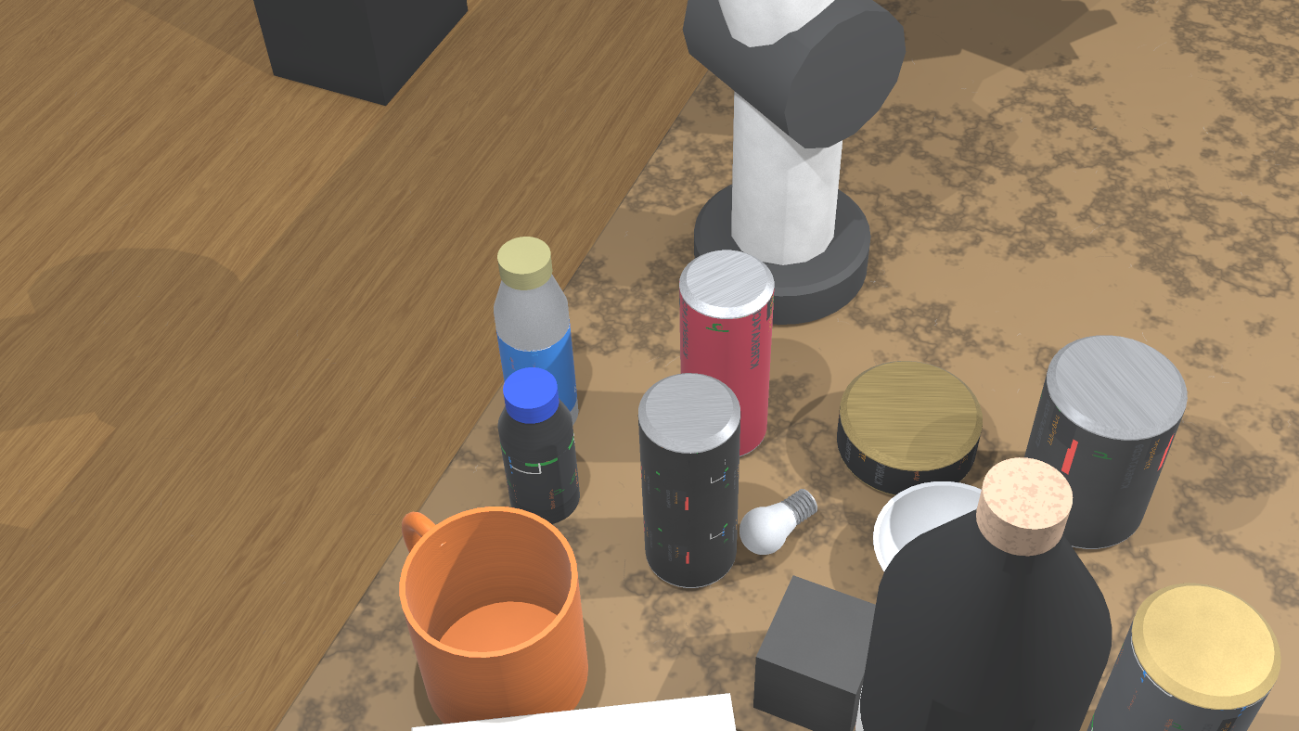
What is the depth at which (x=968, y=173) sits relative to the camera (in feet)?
3.50

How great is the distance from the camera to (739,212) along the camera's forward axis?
95.2 centimetres

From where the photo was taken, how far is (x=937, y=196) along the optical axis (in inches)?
41.43

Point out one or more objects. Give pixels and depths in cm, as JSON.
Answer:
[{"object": "bottle", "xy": [533, 316], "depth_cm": 83.7}, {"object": "can", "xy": [689, 478], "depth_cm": 75.8}]

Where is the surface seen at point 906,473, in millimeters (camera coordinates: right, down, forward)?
(150, 63, 856)

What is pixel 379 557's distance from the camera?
160.4 cm

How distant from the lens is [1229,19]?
3.872 feet

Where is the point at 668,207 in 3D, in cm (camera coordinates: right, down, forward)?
(1.4, -11.3, 105.2)

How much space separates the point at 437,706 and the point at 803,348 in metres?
0.34

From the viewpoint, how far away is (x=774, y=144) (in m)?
0.89

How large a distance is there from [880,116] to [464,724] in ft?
1.93

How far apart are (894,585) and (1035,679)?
62mm

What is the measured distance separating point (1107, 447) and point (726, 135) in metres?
0.43

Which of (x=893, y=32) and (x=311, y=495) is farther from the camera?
(x=311, y=495)

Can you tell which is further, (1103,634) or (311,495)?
(311,495)

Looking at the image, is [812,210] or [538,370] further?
[812,210]

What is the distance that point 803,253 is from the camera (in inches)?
37.66

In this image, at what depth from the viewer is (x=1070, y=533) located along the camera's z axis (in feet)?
2.75
